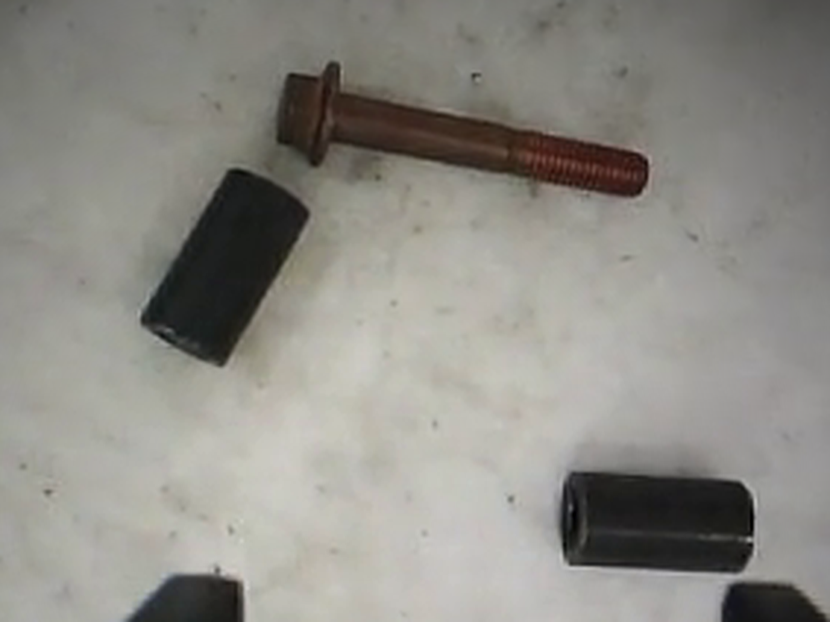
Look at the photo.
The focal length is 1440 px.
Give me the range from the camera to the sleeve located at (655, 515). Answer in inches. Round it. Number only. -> 10
